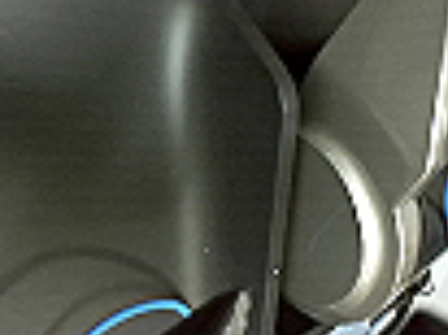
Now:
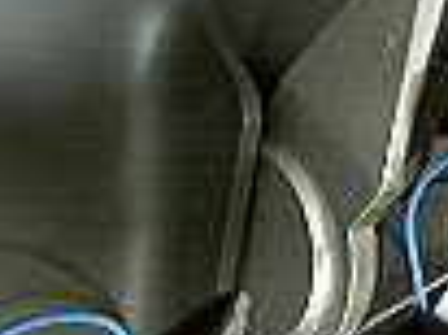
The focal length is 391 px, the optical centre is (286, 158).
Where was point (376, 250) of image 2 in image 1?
[419, 220]
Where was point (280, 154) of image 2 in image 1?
[318, 135]
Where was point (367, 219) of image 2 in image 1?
[412, 196]
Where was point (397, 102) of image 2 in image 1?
[438, 82]
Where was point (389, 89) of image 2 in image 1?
[428, 66]
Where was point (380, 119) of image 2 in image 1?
[420, 99]
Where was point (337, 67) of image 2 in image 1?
[371, 47]
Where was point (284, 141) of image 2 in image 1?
[322, 122]
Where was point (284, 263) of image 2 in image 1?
[332, 237]
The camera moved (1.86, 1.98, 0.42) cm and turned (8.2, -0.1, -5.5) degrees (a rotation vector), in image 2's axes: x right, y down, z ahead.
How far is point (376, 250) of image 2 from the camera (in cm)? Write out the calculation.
In image 1: (419, 220)
Lens distortion: small
With the camera's turn undone = (419, 220) rotated by (-8.2, 0.1, 5.5) degrees = (415, 292)
Shift in y = 292 − 250 = 42 px
Pixels from centre = 292 − 158 = 134 px
Depth = (focal length × move down − pixels from centre × move ahead) / shift = (391 × 1.98 − 134 × 0.42) / 42 = (774.18 − 56.28) / 42 = 717.9 / 42 = 17.1 cm
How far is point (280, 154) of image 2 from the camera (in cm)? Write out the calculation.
In image 1: (318, 135)
Lens distortion: small
With the camera's turn undone = (318, 135) rotated by (-8.2, 0.1, 5.5) degrees = (318, 194)
Shift in y = 194 − 154 = 40 px
Pixels from centre = 194 − 158 = 36 px
Depth = (focal length × move down − pixels from centre × move ahead) / shift = (391 × 1.98 − 36 × 0.42) / 40 = (774.18 − 15.12) / 40 = 759.06 / 40 = 19.0 cm
